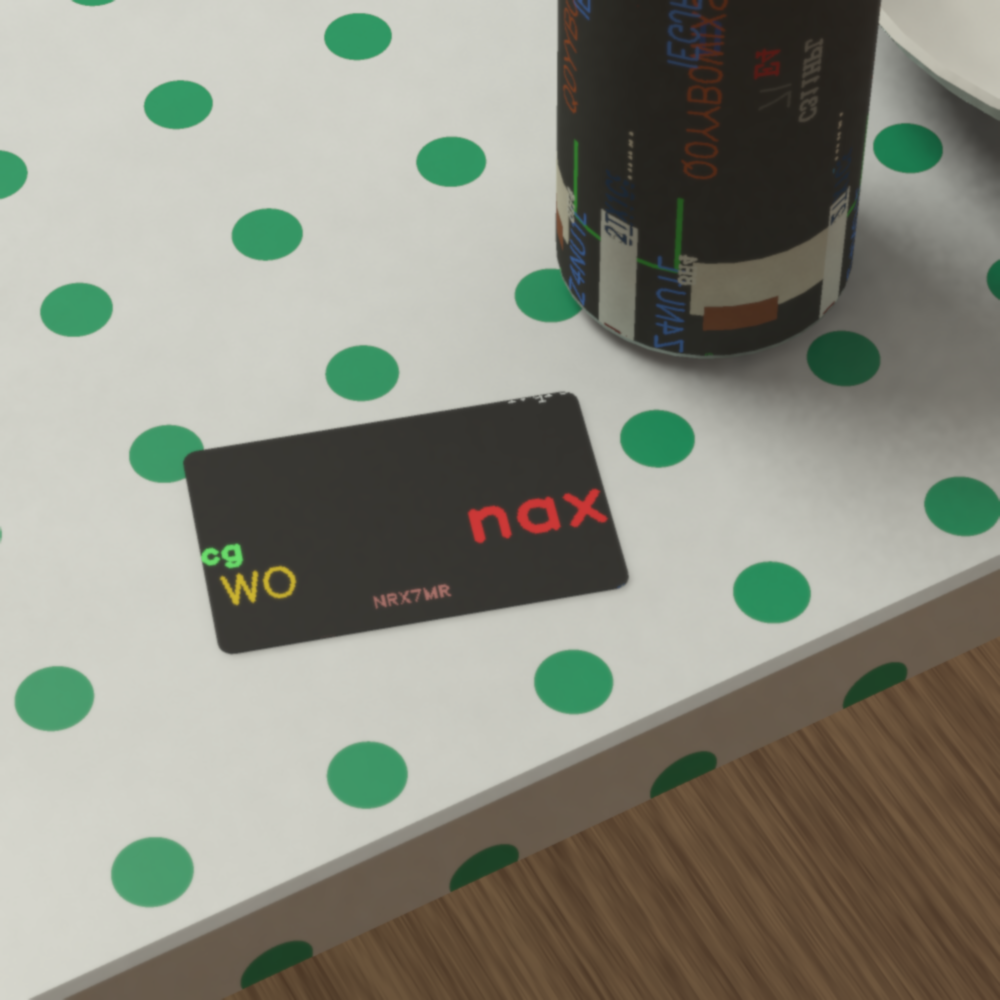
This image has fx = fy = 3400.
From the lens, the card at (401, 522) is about seventy-one centimetres away.
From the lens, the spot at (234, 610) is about seventy centimetres away.
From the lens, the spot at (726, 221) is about seventy centimetres away.
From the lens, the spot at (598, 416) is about seventy-three centimetres away.
